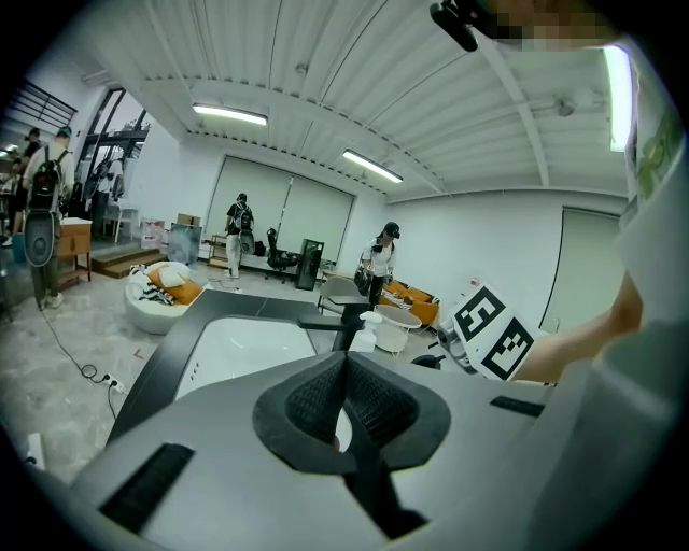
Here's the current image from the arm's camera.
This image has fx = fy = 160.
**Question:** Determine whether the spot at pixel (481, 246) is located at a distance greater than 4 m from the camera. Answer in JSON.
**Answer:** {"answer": false}

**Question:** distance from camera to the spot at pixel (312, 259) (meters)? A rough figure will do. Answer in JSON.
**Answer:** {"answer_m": 3.4}

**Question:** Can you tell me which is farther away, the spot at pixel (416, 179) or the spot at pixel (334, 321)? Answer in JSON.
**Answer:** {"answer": "spot at pixel (416, 179)"}

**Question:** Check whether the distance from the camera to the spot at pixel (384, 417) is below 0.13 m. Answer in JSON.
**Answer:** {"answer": true}

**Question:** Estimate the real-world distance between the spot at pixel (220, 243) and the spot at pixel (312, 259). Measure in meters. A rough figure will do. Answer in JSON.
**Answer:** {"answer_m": 2.3}

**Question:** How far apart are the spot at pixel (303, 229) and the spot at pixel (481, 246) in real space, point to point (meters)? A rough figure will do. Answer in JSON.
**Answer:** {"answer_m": 4.0}

